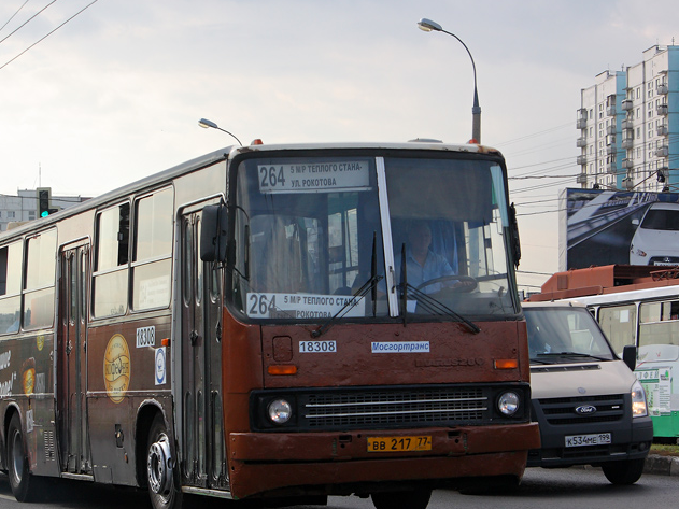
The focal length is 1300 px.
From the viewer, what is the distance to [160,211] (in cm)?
1143

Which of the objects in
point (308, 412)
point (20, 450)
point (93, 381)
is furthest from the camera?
point (20, 450)

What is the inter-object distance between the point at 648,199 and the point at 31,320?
33787 mm

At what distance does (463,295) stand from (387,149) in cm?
128

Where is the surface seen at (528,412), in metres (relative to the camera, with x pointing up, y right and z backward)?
(-1.22, 1.46, -10.06)

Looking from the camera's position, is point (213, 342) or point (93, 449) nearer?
point (213, 342)

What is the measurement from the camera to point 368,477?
9505 mm

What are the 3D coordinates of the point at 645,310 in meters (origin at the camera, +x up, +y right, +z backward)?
(-0.98, 5.34, -22.89)

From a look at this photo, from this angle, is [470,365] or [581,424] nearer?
[470,365]

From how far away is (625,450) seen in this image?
14515 millimetres

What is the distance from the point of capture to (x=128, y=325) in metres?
11.9

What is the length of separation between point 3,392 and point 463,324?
791cm

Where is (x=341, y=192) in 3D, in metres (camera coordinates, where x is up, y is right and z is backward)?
(0.47, 0.02, -9.90)

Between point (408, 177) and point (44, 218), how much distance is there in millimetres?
6189

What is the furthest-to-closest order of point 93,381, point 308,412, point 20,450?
point 20,450 → point 93,381 → point 308,412

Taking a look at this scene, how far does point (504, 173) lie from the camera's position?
10.5 metres

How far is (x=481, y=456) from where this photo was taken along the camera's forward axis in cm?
980

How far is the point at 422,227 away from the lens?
9934 mm

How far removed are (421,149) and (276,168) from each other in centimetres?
117

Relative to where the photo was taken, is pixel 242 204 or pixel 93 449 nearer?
pixel 242 204

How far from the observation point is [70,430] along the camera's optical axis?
44.3ft

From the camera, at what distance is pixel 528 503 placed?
13.2 m

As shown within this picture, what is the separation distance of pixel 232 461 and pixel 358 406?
1.01 m
